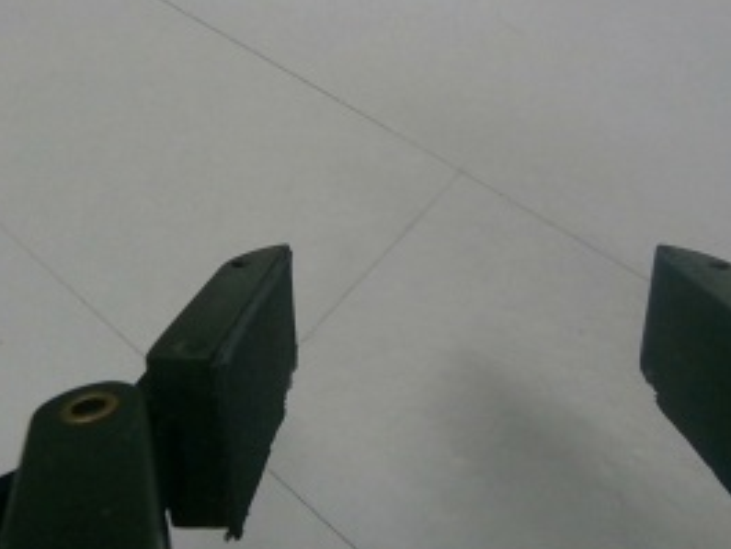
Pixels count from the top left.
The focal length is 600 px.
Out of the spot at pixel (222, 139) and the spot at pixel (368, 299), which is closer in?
The spot at pixel (368, 299)

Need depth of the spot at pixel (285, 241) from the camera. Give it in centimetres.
About 16.4 centimeters

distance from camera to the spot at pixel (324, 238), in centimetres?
About 16.3 centimeters

